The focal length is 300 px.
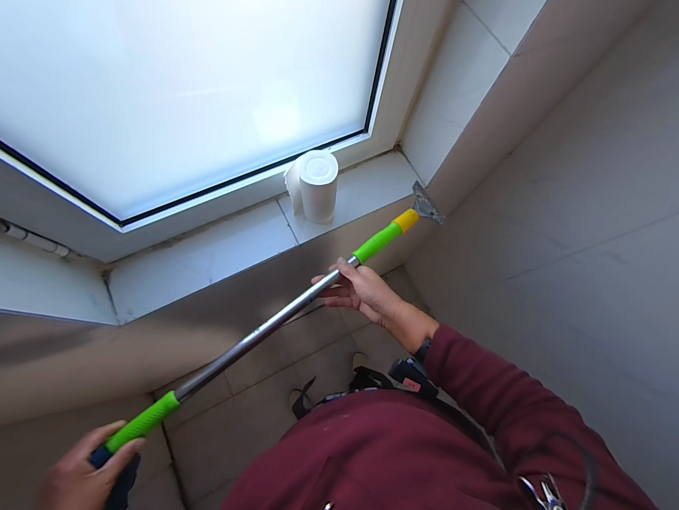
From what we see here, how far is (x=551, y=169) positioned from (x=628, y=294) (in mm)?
331

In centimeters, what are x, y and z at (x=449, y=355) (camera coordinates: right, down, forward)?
(14.8, 13.5, 39.9)

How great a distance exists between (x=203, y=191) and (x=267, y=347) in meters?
0.902

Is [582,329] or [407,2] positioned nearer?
[407,2]

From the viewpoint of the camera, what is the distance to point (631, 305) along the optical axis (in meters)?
0.664

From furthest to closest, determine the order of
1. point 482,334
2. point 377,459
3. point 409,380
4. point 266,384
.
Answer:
point 266,384 > point 482,334 > point 409,380 > point 377,459

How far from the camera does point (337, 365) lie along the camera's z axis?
133.6cm

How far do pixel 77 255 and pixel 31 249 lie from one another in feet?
0.219

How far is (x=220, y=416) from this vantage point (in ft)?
3.947

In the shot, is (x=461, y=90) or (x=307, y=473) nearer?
(x=307, y=473)

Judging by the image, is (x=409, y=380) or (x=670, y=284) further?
(x=670, y=284)

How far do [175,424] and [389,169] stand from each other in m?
1.245

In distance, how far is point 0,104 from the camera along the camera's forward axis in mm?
314

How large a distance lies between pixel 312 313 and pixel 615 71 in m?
1.204

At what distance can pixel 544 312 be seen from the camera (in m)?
0.835

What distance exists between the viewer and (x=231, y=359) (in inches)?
17.63

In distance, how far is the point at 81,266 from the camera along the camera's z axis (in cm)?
48.6

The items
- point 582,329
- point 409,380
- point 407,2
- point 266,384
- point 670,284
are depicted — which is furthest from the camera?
point 266,384

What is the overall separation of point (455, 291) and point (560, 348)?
16.63 inches

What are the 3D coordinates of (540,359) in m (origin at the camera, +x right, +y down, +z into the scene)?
(0.587, 0.304, 0.866)

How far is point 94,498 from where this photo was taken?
348 mm

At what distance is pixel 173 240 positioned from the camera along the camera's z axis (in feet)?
1.829

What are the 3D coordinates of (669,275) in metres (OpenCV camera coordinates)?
(0.655, 0.041, 0.589)
